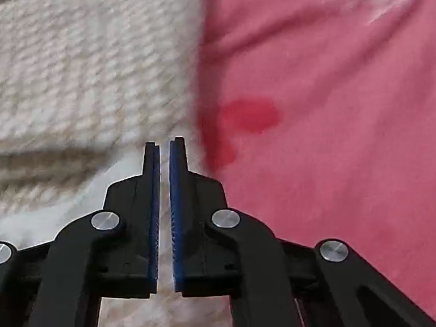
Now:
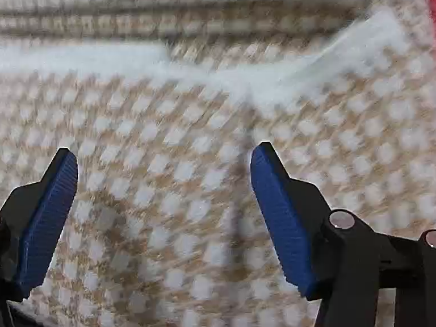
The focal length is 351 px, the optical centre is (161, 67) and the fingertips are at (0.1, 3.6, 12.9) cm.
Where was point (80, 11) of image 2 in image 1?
out of view
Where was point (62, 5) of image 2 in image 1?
out of view
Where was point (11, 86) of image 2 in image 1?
out of view
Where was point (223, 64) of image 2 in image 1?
[12, 208]
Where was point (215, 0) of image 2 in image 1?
out of view
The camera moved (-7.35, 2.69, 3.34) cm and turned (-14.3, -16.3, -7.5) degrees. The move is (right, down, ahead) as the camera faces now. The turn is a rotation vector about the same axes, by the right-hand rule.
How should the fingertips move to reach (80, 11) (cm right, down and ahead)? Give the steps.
Same point in image 1: out of view, so can't triangulate
Depth: about 22.3 cm
Right of the camera: about -5.3 cm
Down from the camera: about -3.7 cm
From the fingertips = (right, down, depth) - fingertips = (-5.3, -3.7, 22.3) - (0.1, 3.6, 12.9) = (-5.4, -7.3, 9.4) cm
Is that point where the fingertips would close? no
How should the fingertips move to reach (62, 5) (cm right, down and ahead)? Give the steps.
Same point in image 1: out of view, so can't triangulate
Depth: about 22.7 cm
Right of the camera: about -6.7 cm
Down from the camera: about -4.1 cm
From the fingertips = (right, down, depth) - fingertips = (-6.7, -4.1, 22.7) - (0.1, 3.6, 12.9) = (-6.8, -7.7, 9.8) cm
Is that point where the fingertips would close? no
